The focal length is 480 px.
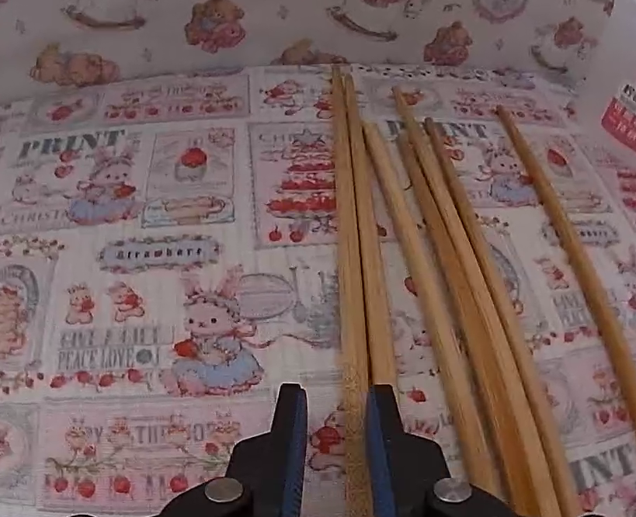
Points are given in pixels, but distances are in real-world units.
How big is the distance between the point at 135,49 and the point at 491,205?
0.615 feet

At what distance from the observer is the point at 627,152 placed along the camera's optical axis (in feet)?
0.723

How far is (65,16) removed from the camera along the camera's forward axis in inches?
7.30

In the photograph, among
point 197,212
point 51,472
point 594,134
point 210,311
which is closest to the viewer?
point 51,472

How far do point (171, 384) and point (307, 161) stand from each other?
4.23 inches

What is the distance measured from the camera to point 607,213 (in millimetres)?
200

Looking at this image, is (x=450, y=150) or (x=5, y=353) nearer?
(x=5, y=353)

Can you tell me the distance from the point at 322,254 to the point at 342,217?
0.059 feet

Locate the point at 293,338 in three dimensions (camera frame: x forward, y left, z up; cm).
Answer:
(14.8, 0.8, -2.5)

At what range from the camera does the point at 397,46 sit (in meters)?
0.245

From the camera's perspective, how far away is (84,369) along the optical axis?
0.441ft

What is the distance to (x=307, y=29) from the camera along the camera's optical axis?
0.228 meters

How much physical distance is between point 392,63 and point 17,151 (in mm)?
205

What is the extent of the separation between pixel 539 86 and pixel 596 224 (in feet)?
0.380

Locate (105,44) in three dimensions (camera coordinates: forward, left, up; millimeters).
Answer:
(206, 107, 108)

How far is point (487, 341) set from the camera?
0.484 feet

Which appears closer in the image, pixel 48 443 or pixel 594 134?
pixel 48 443

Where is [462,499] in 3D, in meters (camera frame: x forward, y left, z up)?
(0.072, -0.025, -0.042)

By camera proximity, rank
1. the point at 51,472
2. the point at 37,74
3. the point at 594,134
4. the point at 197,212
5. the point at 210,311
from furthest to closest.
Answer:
the point at 594,134 > the point at 37,74 > the point at 197,212 > the point at 210,311 > the point at 51,472

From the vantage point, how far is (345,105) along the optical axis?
0.735ft

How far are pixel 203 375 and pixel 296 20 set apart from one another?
0.179m

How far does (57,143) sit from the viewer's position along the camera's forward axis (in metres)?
0.194
